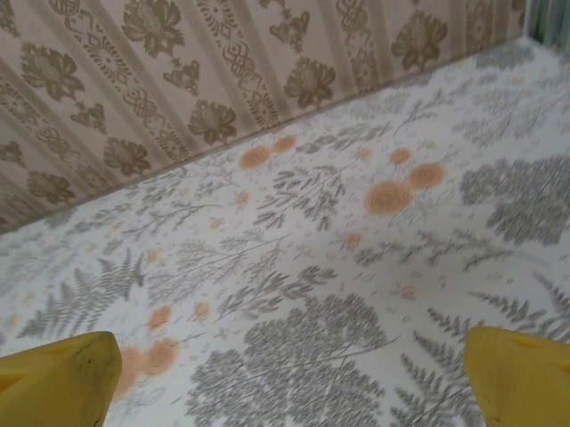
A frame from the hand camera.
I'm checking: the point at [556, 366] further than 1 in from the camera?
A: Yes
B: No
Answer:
A
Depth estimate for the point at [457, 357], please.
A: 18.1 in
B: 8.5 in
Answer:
B
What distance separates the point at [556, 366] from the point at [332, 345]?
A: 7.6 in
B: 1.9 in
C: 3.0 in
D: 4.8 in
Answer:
A
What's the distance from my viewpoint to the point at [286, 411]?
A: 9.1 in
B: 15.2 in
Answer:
A
